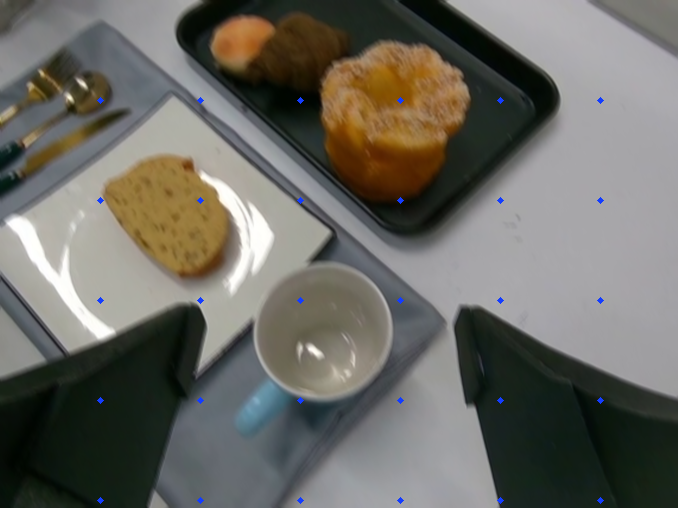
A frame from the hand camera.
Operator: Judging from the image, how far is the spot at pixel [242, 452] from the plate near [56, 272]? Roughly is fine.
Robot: 21 cm.
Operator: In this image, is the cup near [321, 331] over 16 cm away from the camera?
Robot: Yes.
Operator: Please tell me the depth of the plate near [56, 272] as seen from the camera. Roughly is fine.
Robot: 38 cm.
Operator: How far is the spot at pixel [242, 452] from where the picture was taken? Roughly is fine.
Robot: 34 cm.
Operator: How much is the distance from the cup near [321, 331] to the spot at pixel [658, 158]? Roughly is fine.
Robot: 37 cm.
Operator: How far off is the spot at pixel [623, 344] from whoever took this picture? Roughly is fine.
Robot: 38 cm.
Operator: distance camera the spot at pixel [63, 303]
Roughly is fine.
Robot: 37 cm.
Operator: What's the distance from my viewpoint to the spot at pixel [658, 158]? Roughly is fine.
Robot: 45 cm.
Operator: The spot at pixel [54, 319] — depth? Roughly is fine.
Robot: 37 cm.
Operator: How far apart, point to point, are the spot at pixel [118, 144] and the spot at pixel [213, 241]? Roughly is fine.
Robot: 14 cm.
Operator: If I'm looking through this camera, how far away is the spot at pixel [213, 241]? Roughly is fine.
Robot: 37 cm.
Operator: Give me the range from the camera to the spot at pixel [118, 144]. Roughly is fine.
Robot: 43 cm.
